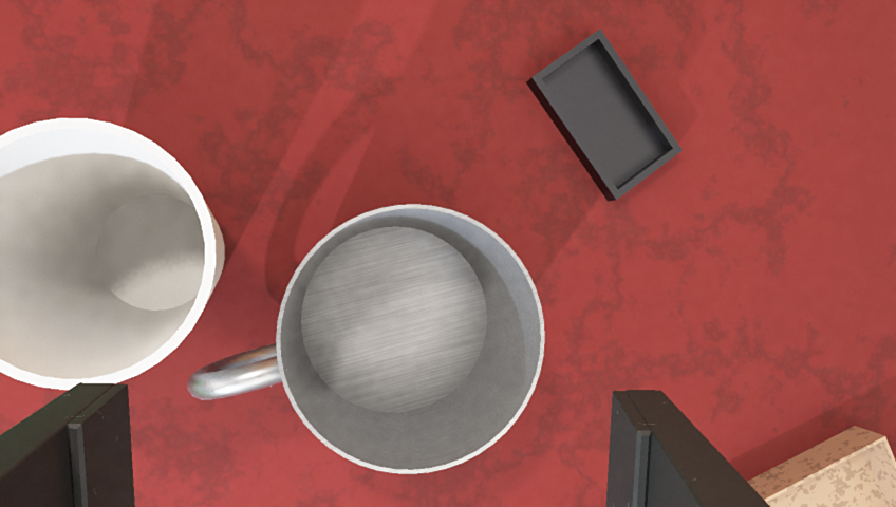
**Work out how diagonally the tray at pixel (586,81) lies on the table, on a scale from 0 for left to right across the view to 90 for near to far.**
54 degrees.

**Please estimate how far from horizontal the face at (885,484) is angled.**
90 degrees.

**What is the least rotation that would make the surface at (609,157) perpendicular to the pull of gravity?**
0 degrees.

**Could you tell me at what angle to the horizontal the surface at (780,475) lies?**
90 degrees.

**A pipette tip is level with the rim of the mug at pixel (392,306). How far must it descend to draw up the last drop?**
0.077 m.

